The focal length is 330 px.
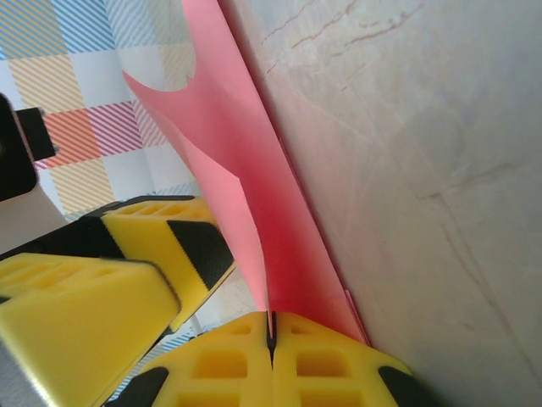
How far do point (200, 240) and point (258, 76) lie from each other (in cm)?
5.6

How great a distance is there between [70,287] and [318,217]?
6.2 cm

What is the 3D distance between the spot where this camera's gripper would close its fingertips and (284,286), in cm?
1.3

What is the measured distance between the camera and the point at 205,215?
4.52 inches

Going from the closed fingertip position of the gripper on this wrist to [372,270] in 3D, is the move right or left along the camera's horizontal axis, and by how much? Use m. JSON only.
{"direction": "right", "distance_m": 0.019}

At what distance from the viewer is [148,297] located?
8.4 centimetres

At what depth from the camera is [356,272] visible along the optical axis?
7.1cm

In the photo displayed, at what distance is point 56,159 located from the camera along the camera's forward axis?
0.57 meters

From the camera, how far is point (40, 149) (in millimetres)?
143

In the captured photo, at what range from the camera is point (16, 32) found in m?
0.51

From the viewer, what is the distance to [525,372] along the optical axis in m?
0.04

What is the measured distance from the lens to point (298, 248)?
0.288 ft

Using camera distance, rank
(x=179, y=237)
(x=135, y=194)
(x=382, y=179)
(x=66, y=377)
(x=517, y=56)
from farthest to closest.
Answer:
(x=135, y=194)
(x=179, y=237)
(x=66, y=377)
(x=382, y=179)
(x=517, y=56)

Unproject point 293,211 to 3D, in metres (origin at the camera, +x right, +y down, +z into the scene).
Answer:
(0.007, 0.002, 0.086)

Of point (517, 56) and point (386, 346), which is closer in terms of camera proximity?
point (517, 56)

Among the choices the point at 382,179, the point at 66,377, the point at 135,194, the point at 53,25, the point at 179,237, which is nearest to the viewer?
the point at 382,179

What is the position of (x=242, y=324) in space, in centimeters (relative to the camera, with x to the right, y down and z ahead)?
(-0.6, 2.9, 8.2)

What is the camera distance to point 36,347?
75mm

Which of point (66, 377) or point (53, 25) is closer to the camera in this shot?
point (66, 377)

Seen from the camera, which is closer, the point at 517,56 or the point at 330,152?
the point at 517,56

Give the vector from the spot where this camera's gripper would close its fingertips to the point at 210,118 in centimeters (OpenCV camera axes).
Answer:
(-2.0, -6.3, 1.6)

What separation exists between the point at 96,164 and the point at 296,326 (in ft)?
2.00

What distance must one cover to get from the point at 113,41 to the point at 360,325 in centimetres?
62.9

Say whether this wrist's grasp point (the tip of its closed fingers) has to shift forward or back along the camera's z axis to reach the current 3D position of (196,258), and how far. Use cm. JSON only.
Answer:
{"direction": "forward", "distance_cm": 2.3}

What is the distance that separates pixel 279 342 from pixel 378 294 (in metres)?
0.02

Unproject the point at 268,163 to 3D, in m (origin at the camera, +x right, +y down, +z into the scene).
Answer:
(0.001, -0.011, 0.089)
